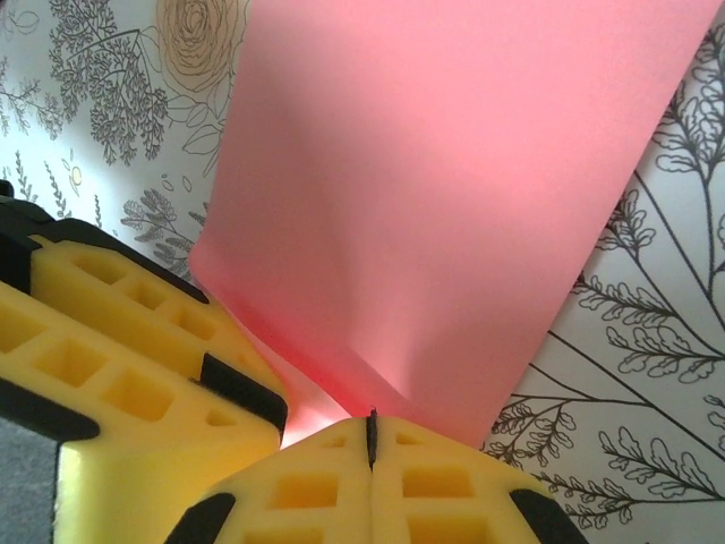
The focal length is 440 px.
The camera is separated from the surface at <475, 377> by 4in.
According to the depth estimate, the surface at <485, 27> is 3in from the camera.
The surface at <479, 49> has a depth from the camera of 3in.
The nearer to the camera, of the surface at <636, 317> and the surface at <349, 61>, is the surface at <636, 317>.
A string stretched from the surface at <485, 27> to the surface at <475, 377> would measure 3in.
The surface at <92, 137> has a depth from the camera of 6in.
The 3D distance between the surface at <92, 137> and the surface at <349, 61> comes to 5in.
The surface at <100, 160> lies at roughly 6in from the camera.
